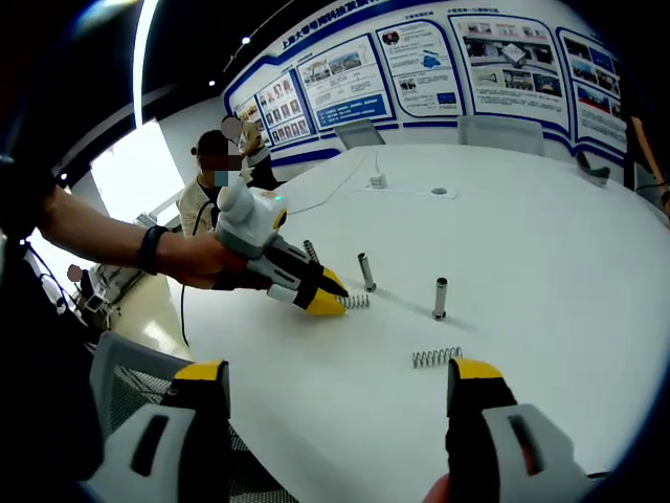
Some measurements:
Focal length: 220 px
Where in the image do you see a loose spring, and how far from the camera (in mm)? [438, 358], 196 millimeters
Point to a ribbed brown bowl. ribbed brown bowl not visible
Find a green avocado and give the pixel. green avocado not found
